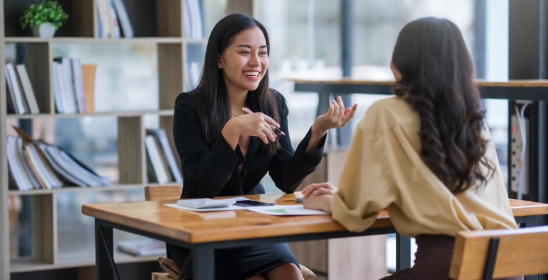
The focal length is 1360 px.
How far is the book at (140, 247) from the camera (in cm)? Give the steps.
Edge pixels: (116, 248), (165, 246)
Physical size parallel to the image plane ≈ 24.8 cm
Size in pixels = √((165 - 116)² + (248 - 246)²) = 49 px
Distance from the camera = focal length · physical size / size in pixels = 1360 · 24.8 / 49 = 688.3 cm
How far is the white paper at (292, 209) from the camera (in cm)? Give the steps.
Edge pixels: (250, 210), (323, 211)
Physical size parallel to the image plane ≈ 20.5 cm
Size in pixels = √((323 - 250)² + (211 - 210)²) = 73 px
Distance from the camera = focal length · physical size / size in pixels = 1360 · 20.5 / 73 = 381.9 cm
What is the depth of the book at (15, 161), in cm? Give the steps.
Edge pixels: (7, 135), (27, 191)
Physical size parallel to the image plane ≈ 27.0 cm
Size in pixels = √((27 - 7)² + (191 - 135)²) = 59 px
Distance from the camera = focal length · physical size / size in pixels = 1360 · 27.0 / 59 = 622.4 cm
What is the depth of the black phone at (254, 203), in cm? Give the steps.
Edge pixels: (235, 202), (274, 204)
Physical size parallel to the image plane ≈ 11.9 cm
Size in pixels = √((274 - 235)² + (204 - 202)²) = 39 px
Distance from the camera = focal length · physical size / size in pixels = 1360 · 11.9 / 39 = 415.0 cm
